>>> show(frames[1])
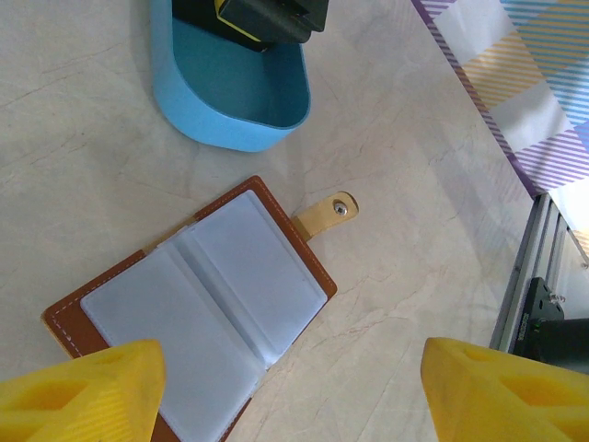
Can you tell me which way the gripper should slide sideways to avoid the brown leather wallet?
Right.
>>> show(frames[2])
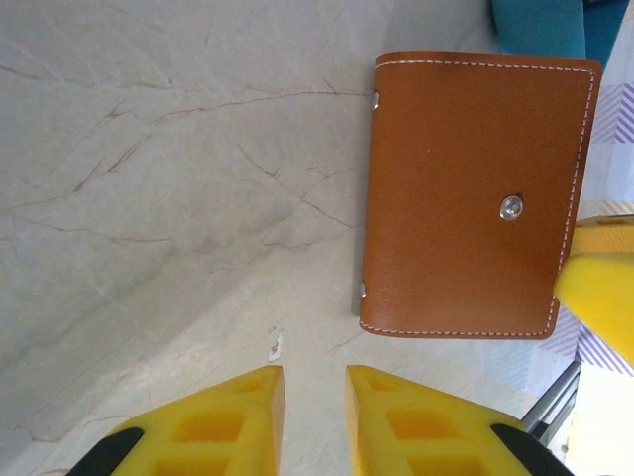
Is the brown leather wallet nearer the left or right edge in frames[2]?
Right.
